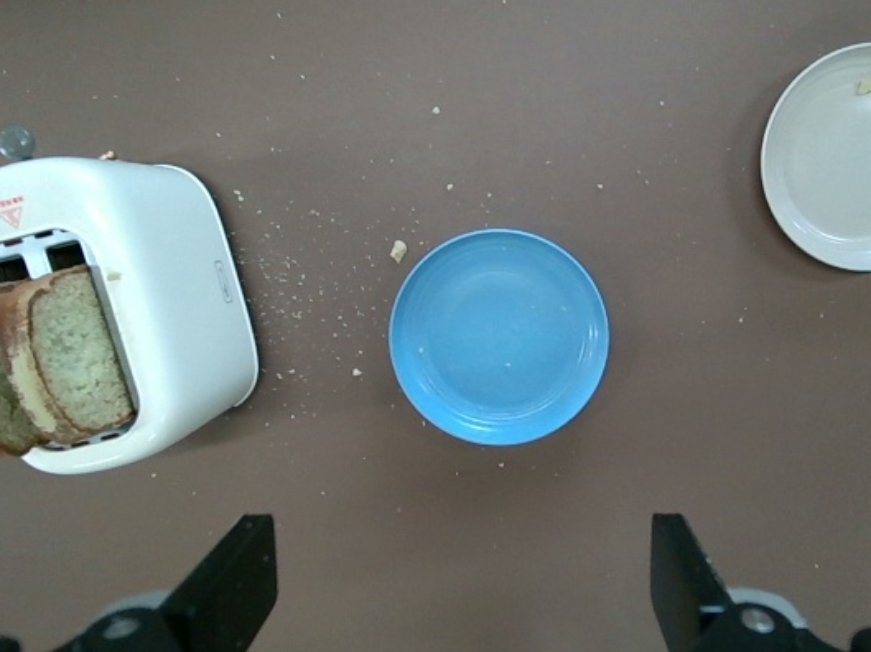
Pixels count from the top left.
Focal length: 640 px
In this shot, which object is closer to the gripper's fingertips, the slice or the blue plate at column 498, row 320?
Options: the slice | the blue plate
the slice

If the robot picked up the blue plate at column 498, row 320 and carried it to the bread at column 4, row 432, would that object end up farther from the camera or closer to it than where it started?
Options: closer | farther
closer

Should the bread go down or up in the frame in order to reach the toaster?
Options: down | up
up

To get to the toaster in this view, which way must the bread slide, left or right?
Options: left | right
right

